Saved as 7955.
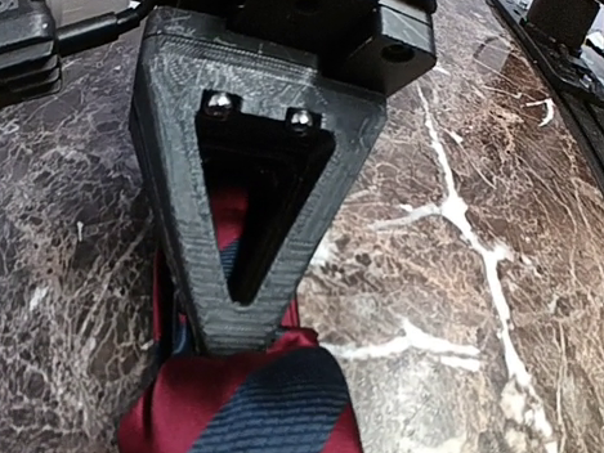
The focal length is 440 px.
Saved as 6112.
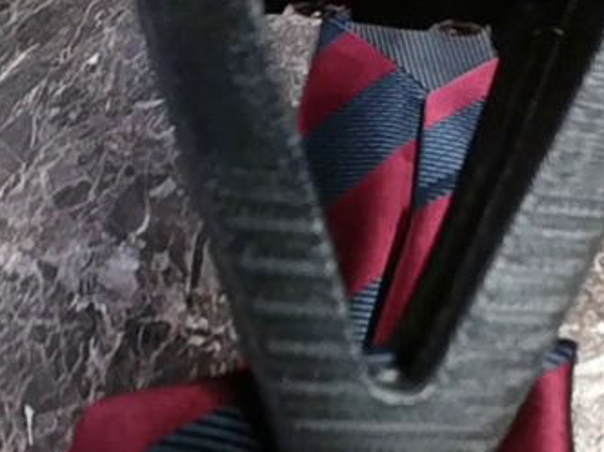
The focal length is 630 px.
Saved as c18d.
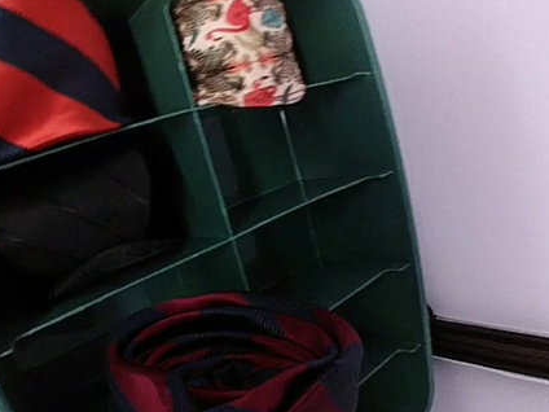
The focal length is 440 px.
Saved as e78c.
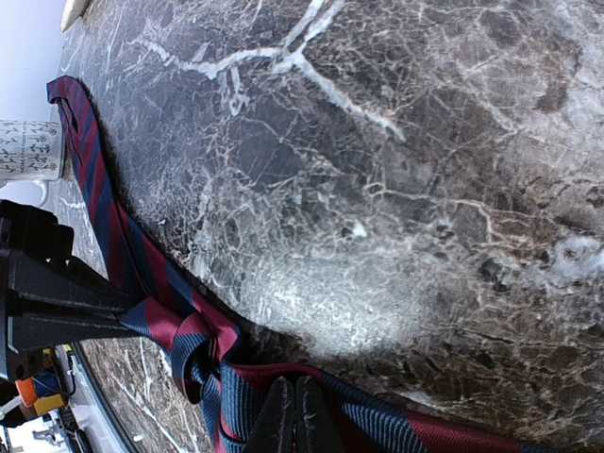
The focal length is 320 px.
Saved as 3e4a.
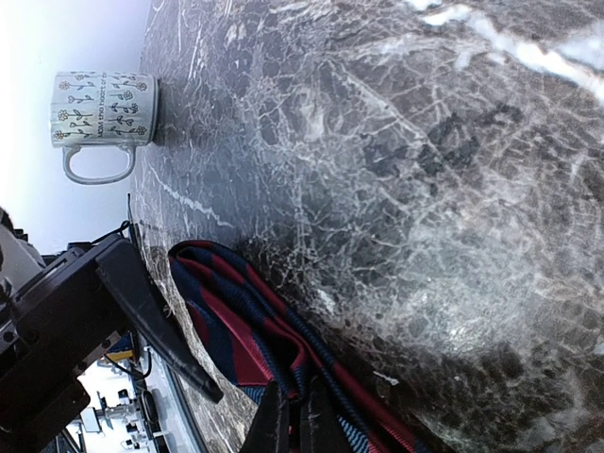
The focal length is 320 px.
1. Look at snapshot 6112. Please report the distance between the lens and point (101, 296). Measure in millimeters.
135
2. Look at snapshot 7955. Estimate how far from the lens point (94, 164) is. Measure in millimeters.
161
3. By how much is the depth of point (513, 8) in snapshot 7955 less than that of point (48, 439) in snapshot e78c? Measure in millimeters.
1674
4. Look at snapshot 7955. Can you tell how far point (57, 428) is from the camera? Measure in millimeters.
97
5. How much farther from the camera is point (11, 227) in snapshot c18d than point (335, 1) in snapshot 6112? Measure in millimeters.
60
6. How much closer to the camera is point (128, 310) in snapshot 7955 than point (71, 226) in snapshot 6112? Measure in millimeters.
22
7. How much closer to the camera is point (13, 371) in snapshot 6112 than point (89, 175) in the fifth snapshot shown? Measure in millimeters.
476
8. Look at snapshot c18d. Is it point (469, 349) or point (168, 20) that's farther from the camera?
point (469, 349)
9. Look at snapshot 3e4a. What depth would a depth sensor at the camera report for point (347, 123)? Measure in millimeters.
82
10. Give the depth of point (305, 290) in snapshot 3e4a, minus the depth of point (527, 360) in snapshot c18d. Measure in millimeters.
-263
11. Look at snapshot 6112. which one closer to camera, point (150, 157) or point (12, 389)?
point (12, 389)
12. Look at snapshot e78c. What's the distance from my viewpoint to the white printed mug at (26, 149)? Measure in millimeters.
313
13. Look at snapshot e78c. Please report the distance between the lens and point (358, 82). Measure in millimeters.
80
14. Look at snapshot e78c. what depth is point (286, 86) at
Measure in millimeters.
97
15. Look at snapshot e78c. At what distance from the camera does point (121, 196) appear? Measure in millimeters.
197
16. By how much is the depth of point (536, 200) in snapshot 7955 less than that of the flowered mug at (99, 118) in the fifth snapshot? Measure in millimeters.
74
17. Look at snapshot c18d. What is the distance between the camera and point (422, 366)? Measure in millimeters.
278
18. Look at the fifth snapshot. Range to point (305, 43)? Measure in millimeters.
94
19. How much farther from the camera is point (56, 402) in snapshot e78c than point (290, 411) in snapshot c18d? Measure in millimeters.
620
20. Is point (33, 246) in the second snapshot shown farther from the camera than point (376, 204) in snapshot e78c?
Yes
